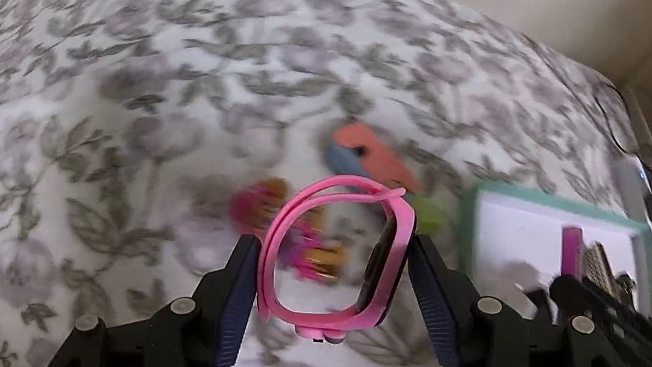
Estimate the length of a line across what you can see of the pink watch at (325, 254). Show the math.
Actual span ~ 4.9 cm
Endpoints: (264, 236), (400, 276)
Span in pixels = sqrt((400 - 264)**2 + (276 - 236)**2) = 142 px
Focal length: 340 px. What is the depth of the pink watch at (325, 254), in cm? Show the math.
Distance = focal length * actual span / span in pixels = 340 * 4.9 / 142 = 11.7 cm
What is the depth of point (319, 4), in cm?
36.3
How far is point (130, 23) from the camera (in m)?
0.298
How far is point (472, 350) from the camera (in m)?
0.064
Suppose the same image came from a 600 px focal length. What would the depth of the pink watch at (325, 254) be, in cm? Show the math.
Distance = focal length * actual span / span in pixels = 600 * 4.9 / 142 = 20.7 cm
